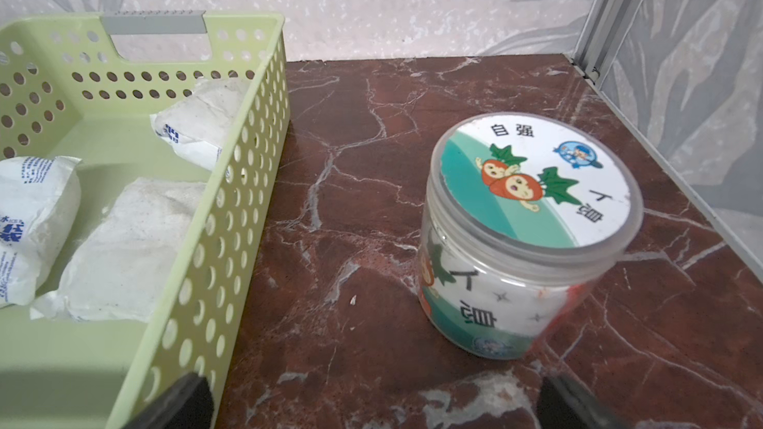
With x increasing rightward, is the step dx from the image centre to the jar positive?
yes
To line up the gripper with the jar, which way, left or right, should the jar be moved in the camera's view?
left
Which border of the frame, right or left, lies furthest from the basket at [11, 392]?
right
